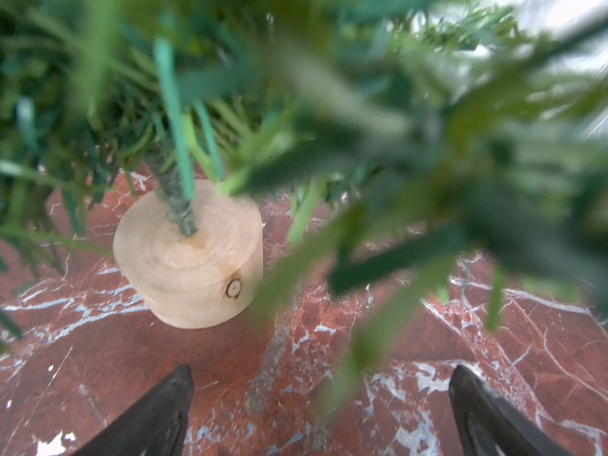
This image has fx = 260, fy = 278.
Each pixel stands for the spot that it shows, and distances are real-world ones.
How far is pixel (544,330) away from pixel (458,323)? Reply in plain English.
I get 76 mm.

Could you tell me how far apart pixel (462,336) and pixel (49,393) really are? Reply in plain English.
257 mm

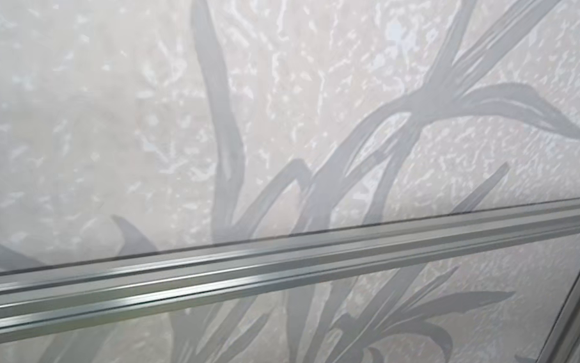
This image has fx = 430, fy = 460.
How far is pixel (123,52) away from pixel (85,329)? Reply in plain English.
I get 213 mm.

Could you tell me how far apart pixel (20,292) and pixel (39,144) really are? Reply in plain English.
95 mm

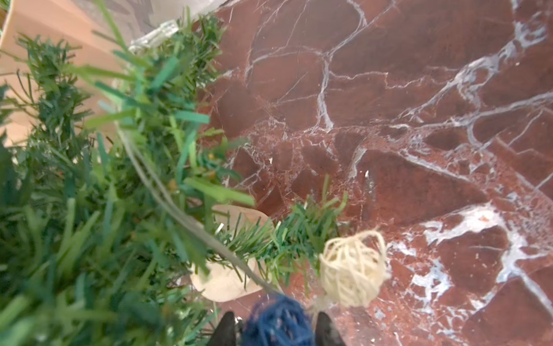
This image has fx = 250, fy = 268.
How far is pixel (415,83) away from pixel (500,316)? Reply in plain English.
I get 180 mm.

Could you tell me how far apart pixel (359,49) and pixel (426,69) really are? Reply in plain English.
66 mm

